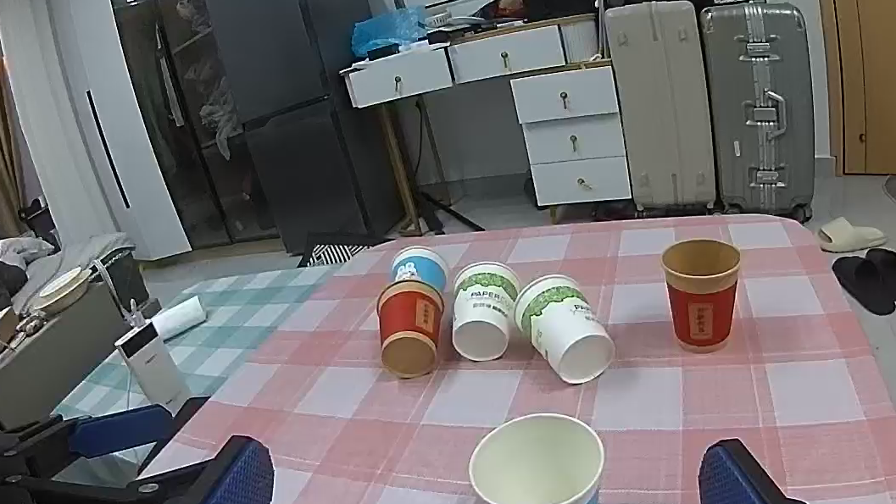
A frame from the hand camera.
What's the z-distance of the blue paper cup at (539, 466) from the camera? Approx. 30.3 centimetres.
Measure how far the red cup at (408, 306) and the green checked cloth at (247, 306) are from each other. Approx. 64.0 centimetres.
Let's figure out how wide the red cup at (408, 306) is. Approx. 6.0 centimetres.
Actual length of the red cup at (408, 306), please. Approx. 10.1 centimetres.
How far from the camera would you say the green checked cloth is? Approx. 101.0 centimetres.
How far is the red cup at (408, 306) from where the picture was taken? Approx. 52.4 centimetres.
